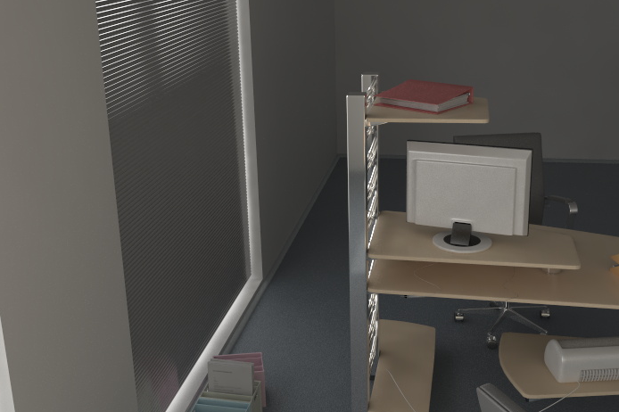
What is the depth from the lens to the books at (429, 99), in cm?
332.7
